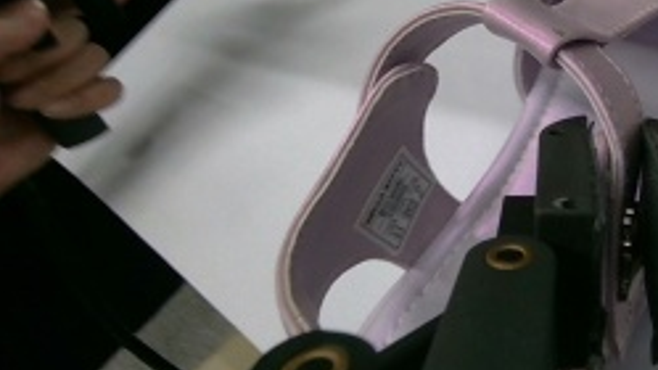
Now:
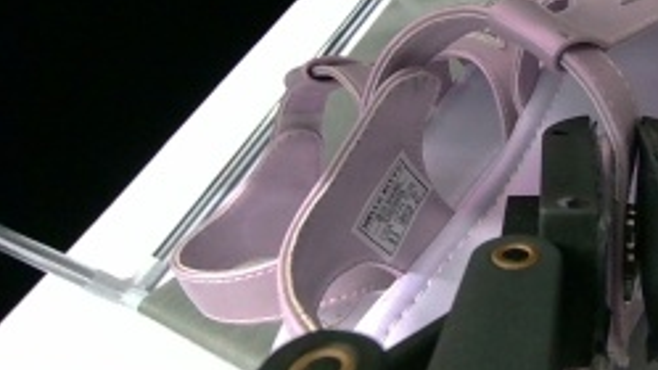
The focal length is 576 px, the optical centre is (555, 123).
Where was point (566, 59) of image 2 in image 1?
moved
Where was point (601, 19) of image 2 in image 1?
moved
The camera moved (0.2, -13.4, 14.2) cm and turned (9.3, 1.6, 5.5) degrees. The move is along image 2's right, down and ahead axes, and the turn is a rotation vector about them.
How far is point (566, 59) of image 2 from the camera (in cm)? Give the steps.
In image 1: it moved, so can't triangulate
Depth by eye ≈ 11.7 cm
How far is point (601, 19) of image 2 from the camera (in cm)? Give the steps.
In image 1: it moved, so can't triangulate
Depth by eye ≈ 13.9 cm
